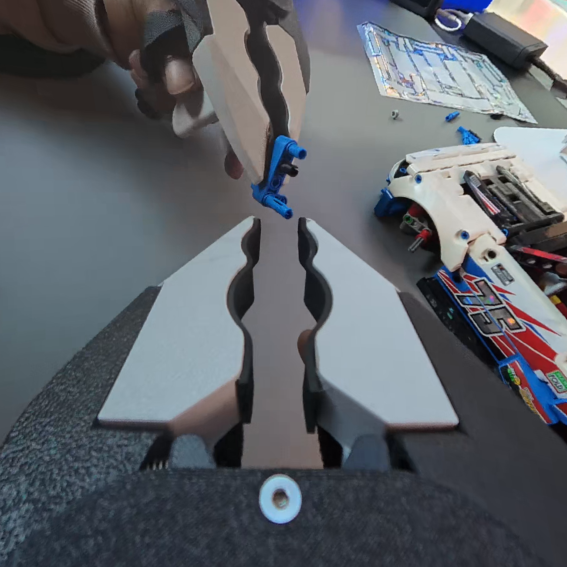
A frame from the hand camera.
the sticker sheet at <440, 71> distance from lens: 16.4 inches
the black adapter at <504, 41> distance from lens: 18.2 inches
pixel <548, 94> distance from lens: 17.8 inches
pixel <440, 190> distance from lens: 8.6 inches
